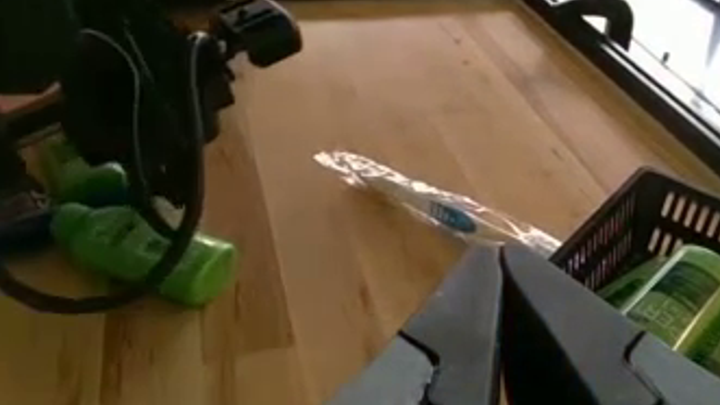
Estimate depth: the spot at pixel (355,231).
Answer: Looking through the camera, the spot at pixel (355,231) is about 42.5 centimetres away.
Which of these is closer to the viewer: the spot at pixel (379,251) or the spot at pixel (540,40)?
Answer: Comparing how far the spot at pixel (379,251) and the spot at pixel (540,40) are from the camera, the nearer is the spot at pixel (379,251).
Farther one, the spot at pixel (625,275) or the spot at pixel (340,116)?
Answer: Between the spot at pixel (625,275) and the spot at pixel (340,116), the more distant from the lens is the spot at pixel (340,116).
Report the depth value at the spot at pixel (338,366).
Answer: Measured from the camera, the spot at pixel (338,366) is 34.4 centimetres away.
Estimate the camera's range to the spot at pixel (512,133).
Answer: The spot at pixel (512,133) has a depth from the camera of 52.3 centimetres.
